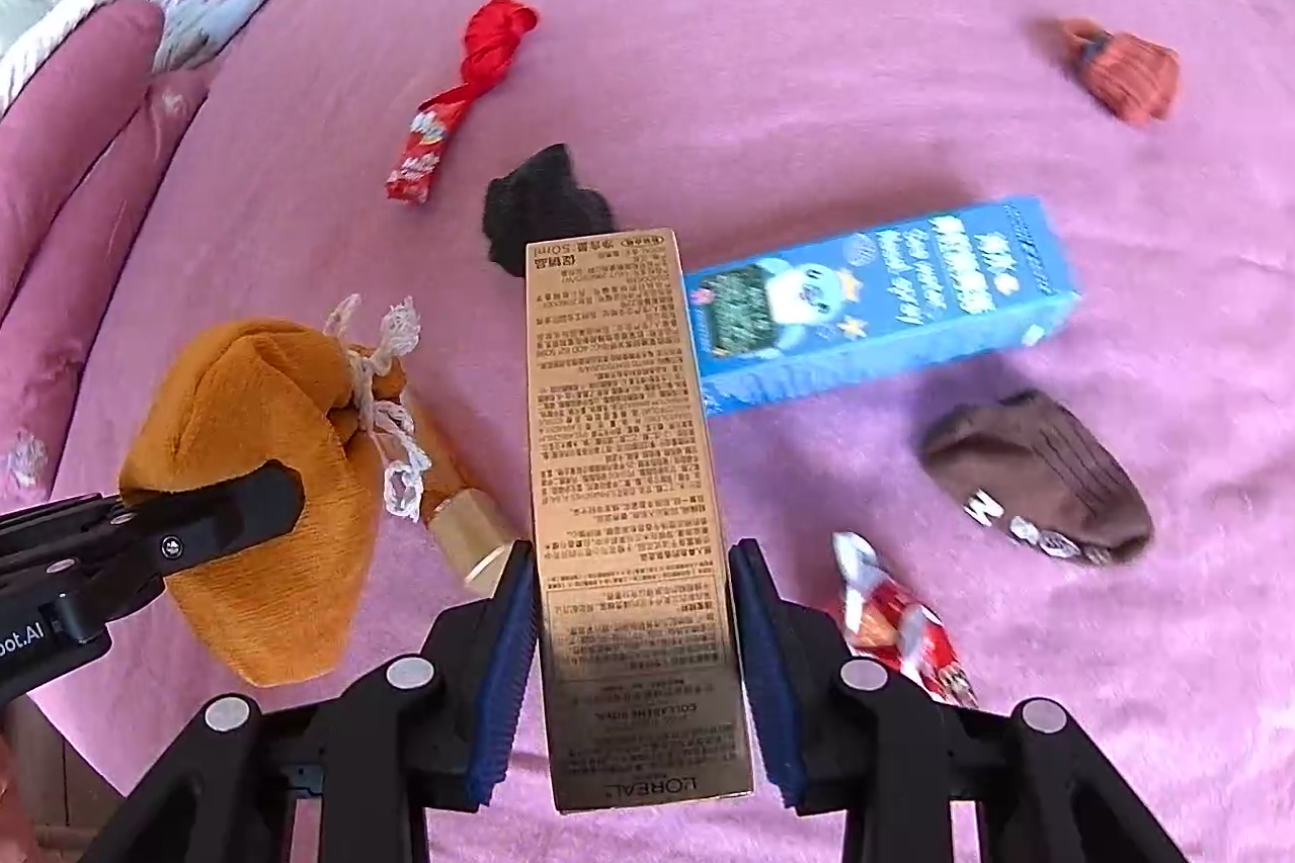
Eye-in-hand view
To bring the tall gold carton at <625, 451> to the red-white wrapper, is the motion to the right or to the left in the image?
Answer:
Right.
The gold cap at <457, 502> is the target. Which way does the brown sock have to move in the image to reach it, right or left?
Answer:
Left.
is the tall gold carton at <625, 451> down or up from the red-white wrapper in the frame
Answer:
Up.
